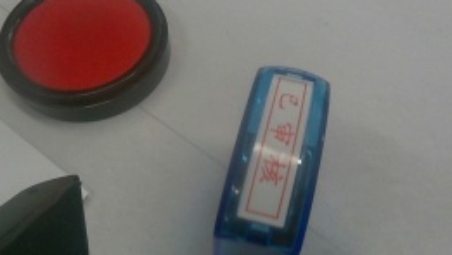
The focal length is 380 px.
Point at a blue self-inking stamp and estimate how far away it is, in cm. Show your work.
Position in the image: (264, 212)
Edge pixels: (230, 166), (314, 187)
Size in the image = sqrt((314 - 230)^2 + (187 - 166)^2) = 87 px
Actual size ≈ 1.9 cm
Distance = focal length * actual size / size in the image = 380 * 1.9 / 87 = 8.3 cm
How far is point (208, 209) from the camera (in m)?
0.137
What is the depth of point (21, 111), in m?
0.153
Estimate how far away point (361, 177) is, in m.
0.144
